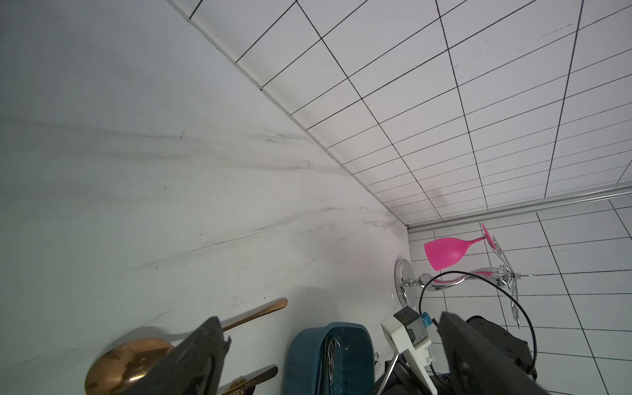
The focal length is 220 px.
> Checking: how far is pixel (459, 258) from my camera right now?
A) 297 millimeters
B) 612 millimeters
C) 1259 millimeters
B
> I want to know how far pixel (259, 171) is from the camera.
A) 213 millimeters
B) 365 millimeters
B
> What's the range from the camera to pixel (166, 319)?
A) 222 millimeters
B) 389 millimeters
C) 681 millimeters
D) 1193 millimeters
A
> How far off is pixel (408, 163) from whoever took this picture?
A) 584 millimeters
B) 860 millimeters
A
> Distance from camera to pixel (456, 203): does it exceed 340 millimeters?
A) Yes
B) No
A
